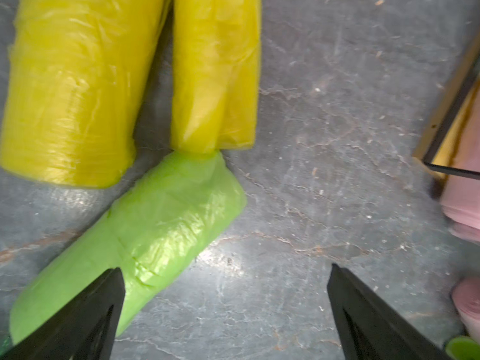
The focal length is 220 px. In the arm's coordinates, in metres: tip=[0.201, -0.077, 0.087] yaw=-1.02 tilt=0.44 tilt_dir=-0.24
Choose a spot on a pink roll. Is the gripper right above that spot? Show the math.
Pink roll: pixel (469, 292)
Going straight down, the gripper lands at: (204, 243)
Error right in the image ≈ 0.363 m
Error up in the image ≈ -0.145 m
Image right, in the arm's axes = (cos(yaw), sin(yaw)) = (cos(-1.02), sin(-1.02)) = (0.523, -0.852)
Image up, in the arm's axes = (-sin(yaw), cos(yaw)) = (0.852, 0.523)
Move = error right × image right + error up × image up = 0.363 × (0.523, -0.852) + (-0.145) × (0.852, 0.523) = (0.066, -0.385) m
Goal = tip + move = (0.201, -0.077) + (0.066, -0.385) = (0.267, -0.462) m
Distance to move = √(0.066² + (-0.385)²) = 0.391 m
Lined up (within 0.02 m)? 0.391 ≥ 0.02, so no
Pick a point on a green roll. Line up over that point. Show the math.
Green roll: pixel (163, 222)
Going straight down, the gripper lands at: (204, 243)
Error right in the image ≈ -0.022 m
Error up in the image ≈ 0.017 m
Image right, in the arm's axes = (cos(yaw), sin(yaw)) = (cos(-1.02), sin(-1.02)) = (0.523, -0.852)
Image up, in the arm's axes = (-sin(yaw), cos(yaw)) = (0.852, 0.523)
Move = error right × image right + error up × image up = -0.022 × (0.523, -0.852) + 0.017 × (0.852, 0.523) = (0.003, 0.028) m
Goal = tip + move = (0.201, -0.077) + (0.003, 0.028) = (0.204, -0.049) m
Distance to move = √(0.003² + 0.028²) = 0.028 m
Lined up before moving (within 0.02 m)? 0.028 ≥ 0.02, so no
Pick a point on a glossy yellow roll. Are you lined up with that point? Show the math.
Glossy yellow roll: pixel (89, 19)
Going straight down, the gripper lands at: (204, 243)
Error right in the image ≈ -0.049 m
Error up in the image ≈ 0.106 m
Image right, in the arm's axes = (cos(yaw), sin(yaw)) = (cos(-1.02), sin(-1.02)) = (0.523, -0.852)
Image up, in the arm's axes = (-sin(yaw), cos(yaw)) = (0.852, 0.523)
Move = error right × image right + error up × image up = -0.049 × (0.523, -0.852) + 0.106 × (0.852, 0.523) = (0.065, 0.097) m
Goal = tip + move = (0.201, -0.077) + (0.065, 0.097) = (0.266, 0.020) m
Distance to move = √(0.065² + 0.097²) = 0.117 m
Lined up (within 0.02 m)? 0.117 ≥ 0.02, so no
